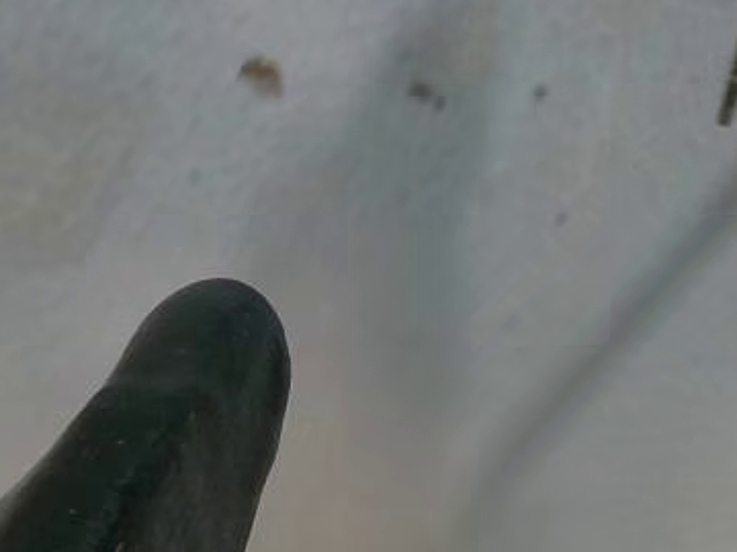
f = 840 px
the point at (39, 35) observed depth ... 16.7 cm
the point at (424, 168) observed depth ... 19.3 cm
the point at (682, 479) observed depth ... 26.3 cm
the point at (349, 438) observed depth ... 22.7 cm
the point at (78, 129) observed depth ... 17.6 cm
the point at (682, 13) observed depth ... 18.4 cm
